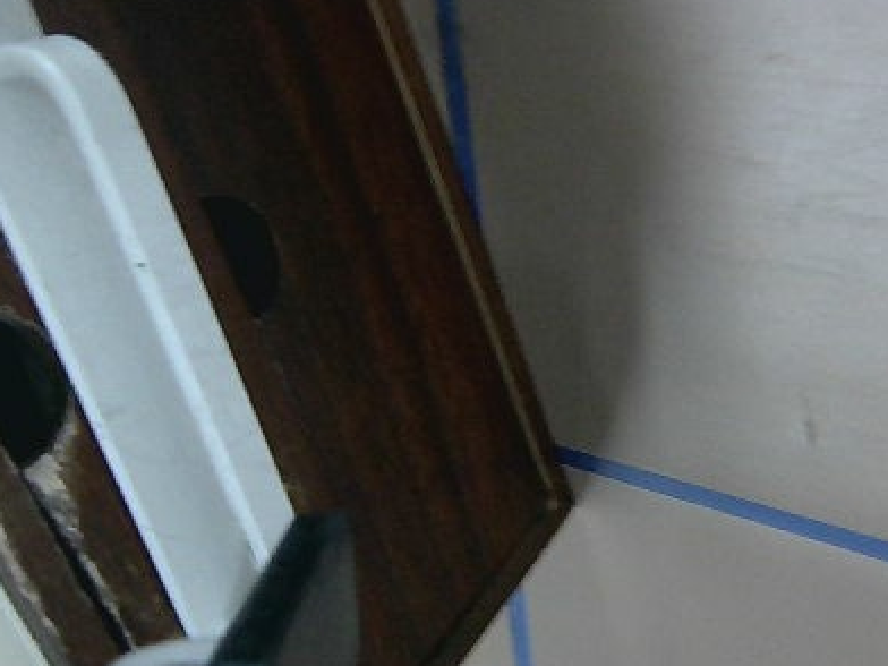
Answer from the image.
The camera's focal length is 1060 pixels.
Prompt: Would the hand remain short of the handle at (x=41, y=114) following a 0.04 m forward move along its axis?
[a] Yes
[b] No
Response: [a] Yes

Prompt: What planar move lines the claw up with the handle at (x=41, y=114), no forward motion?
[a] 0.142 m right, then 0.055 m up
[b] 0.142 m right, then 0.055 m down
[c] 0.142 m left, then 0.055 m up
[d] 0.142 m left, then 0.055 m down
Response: [c] 0.142 m left, then 0.055 m up

